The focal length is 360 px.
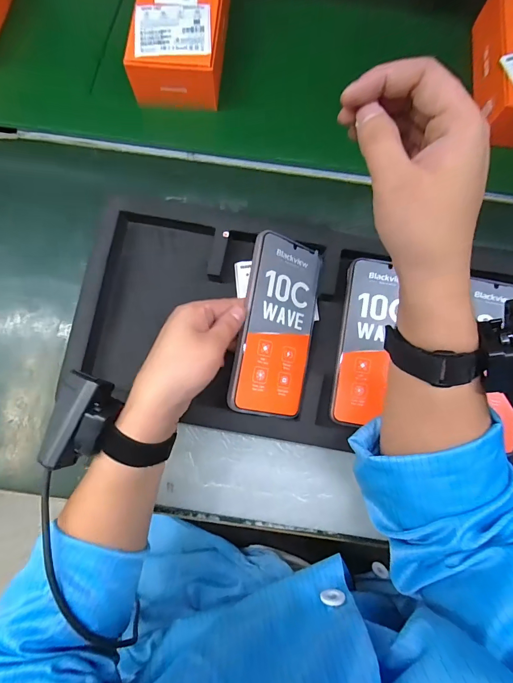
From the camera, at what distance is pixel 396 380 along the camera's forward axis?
26.9 cm

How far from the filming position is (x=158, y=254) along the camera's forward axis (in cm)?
38.5

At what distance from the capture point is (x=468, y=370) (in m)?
0.23

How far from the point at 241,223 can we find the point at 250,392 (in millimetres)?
182

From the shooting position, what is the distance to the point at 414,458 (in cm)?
25.5

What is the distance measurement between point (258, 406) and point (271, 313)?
88 mm

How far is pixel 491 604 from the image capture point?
22.3 centimetres

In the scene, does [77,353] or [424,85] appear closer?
[424,85]

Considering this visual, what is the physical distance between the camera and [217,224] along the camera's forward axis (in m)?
0.37

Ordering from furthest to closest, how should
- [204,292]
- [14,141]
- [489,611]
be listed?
[14,141]
[204,292]
[489,611]

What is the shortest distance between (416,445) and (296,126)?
14.94 inches

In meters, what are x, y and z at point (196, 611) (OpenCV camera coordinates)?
(-0.064, 0.290, 0.382)

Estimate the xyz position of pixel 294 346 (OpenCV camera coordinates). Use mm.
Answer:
(37, 5, 353)

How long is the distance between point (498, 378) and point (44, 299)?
42.6 cm

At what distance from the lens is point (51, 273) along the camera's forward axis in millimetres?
396

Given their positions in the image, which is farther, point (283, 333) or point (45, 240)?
point (45, 240)

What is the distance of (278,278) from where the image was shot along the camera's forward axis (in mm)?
345

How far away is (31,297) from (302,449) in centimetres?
33.5

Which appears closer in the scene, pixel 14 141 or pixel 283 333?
pixel 283 333

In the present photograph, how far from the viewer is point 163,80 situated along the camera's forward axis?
409mm

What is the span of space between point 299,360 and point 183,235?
0.594ft

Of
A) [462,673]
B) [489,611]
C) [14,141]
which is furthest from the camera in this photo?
[14,141]

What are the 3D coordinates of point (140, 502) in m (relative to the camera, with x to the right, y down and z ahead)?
(-0.093, 0.130, 0.289)
